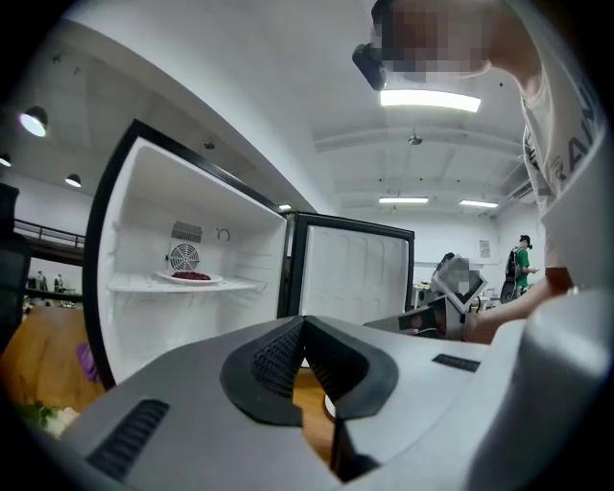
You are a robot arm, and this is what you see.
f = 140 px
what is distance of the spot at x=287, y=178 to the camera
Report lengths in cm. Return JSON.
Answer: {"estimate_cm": 180.0}
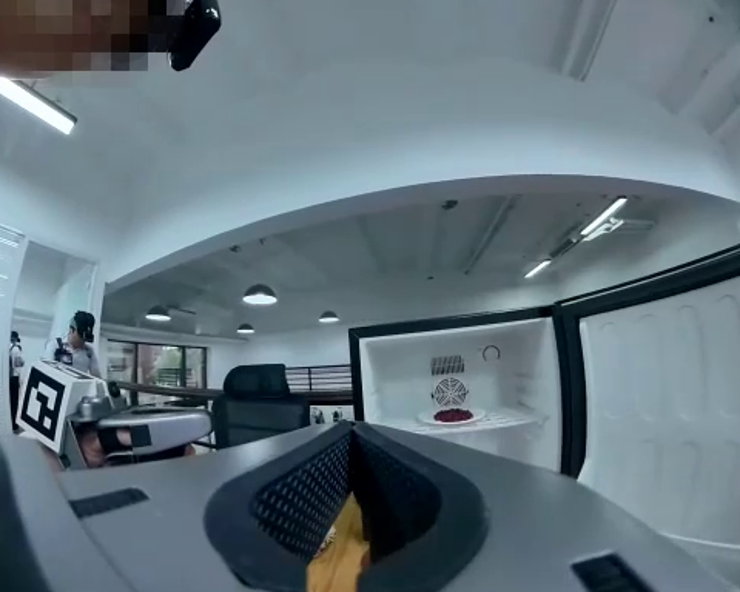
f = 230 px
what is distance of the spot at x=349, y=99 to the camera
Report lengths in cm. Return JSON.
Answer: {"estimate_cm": 169.6}
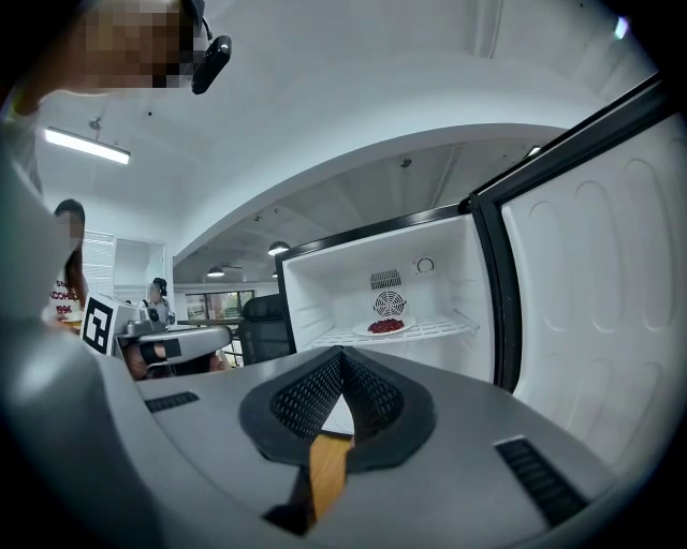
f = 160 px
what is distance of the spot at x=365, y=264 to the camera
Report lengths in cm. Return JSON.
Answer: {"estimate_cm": 48.2}
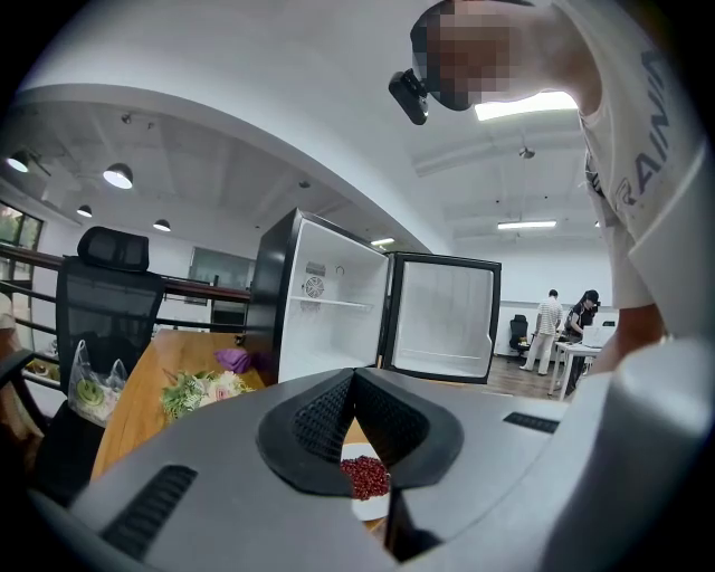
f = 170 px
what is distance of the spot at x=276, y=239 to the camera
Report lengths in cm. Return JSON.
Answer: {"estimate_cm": 44.8}
